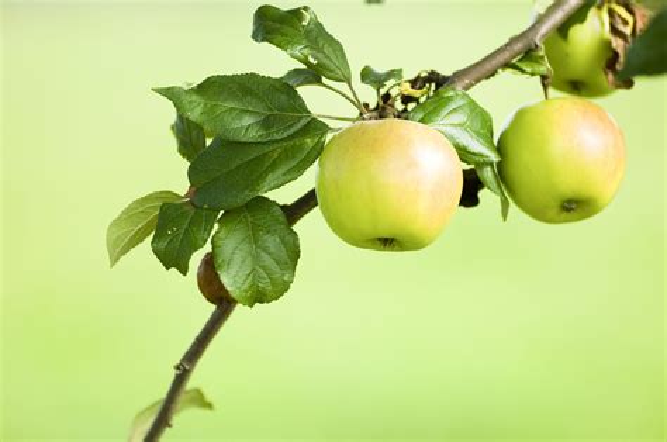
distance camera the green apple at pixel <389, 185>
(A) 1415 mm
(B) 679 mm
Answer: B
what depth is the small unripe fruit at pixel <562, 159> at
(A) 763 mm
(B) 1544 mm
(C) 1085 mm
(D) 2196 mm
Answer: A
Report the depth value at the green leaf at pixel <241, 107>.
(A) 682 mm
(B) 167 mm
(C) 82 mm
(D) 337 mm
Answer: A
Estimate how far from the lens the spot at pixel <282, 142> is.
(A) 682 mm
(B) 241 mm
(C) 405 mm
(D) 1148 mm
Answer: A
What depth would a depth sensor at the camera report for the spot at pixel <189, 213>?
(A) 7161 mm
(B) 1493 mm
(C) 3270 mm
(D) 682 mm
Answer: D
